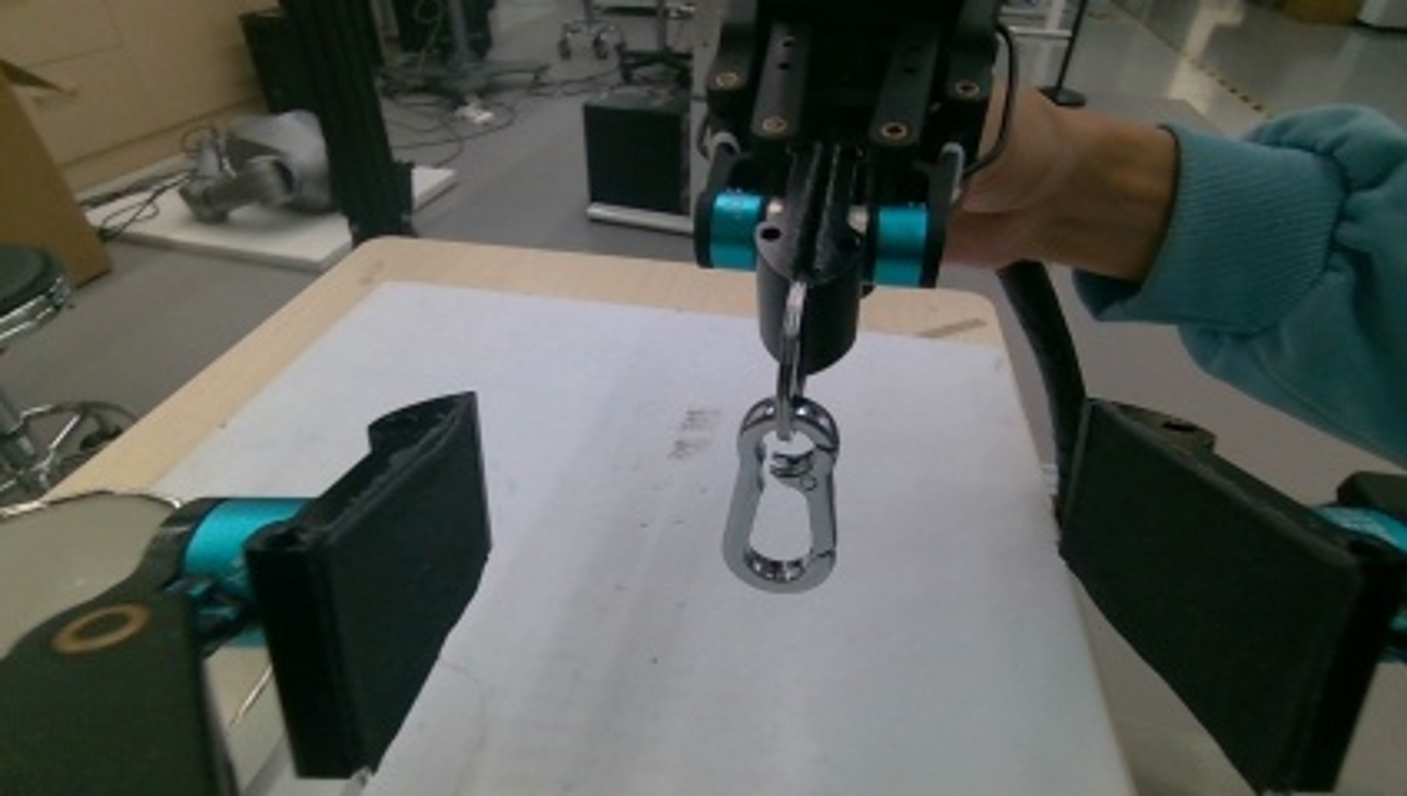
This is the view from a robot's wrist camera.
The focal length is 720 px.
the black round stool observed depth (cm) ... 112.5
